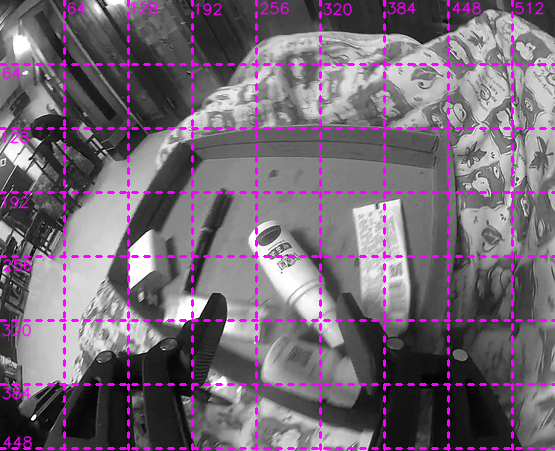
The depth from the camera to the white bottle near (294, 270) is 6 in.
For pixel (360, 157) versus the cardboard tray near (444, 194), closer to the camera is the cardboard tray near (444, 194).
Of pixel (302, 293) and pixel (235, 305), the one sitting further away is pixel (235, 305).
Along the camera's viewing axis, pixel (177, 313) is 7 in out.
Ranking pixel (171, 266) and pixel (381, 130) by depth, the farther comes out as pixel (171, 266).
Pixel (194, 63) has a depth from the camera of 47 in.
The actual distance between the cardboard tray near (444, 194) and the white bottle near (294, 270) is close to 5 in.
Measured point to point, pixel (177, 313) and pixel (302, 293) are 5 in apart.
